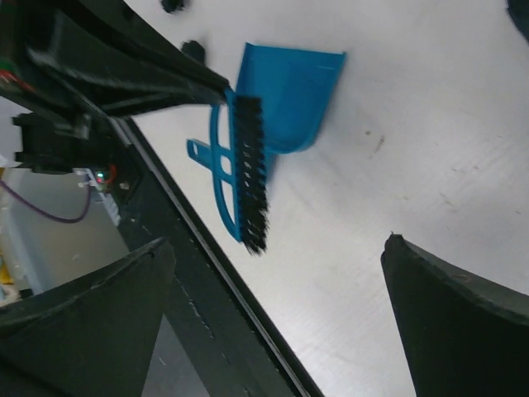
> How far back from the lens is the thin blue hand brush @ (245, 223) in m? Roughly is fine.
0.24m.
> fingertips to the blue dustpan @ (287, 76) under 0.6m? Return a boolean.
True
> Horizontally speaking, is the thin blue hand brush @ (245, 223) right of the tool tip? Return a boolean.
False
